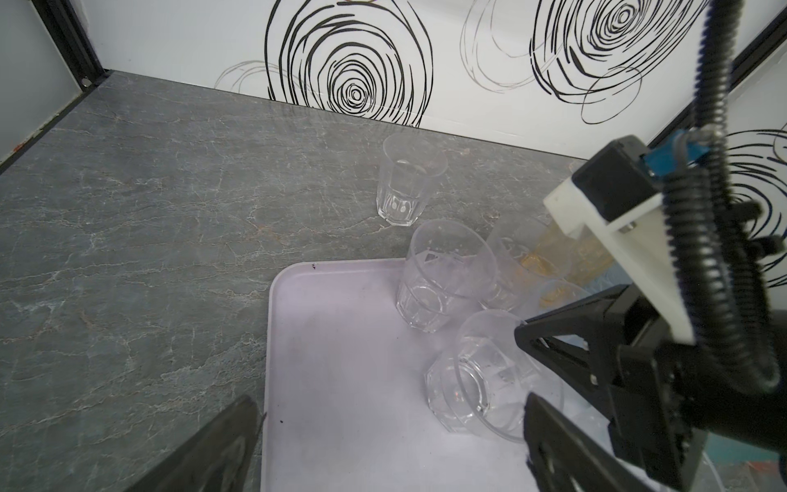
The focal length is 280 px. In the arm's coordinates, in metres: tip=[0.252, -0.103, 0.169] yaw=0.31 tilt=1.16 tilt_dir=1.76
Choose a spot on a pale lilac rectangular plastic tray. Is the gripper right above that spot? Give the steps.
Pale lilac rectangular plastic tray: pixel (353, 433)
Where the gripper would land: (335, 454)
Gap right in the image: about 0.014 m
Gap up in the image: about 0.014 m
Image right, in the arm's axes = (cos(yaw), sin(yaw)) = (cos(0.31), sin(0.31)) = (0.952, 0.305)
Image up, in the arm's axes = (-sin(yaw), cos(yaw)) = (-0.305, 0.952)
Move = gap right * image right + gap up * image up = 0.014 * (0.952, 0.305) + 0.014 * (-0.305, 0.952) = (0.009, 0.018) m
Goal = tip + move = (0.252, -0.103) + (0.009, 0.018) = (0.261, -0.085) m
Distance to move = sqrt(0.009^2 + 0.018^2) = 0.02012 m
Lined up (within 0.02 m)? 0.02012 >= 0.02, so no
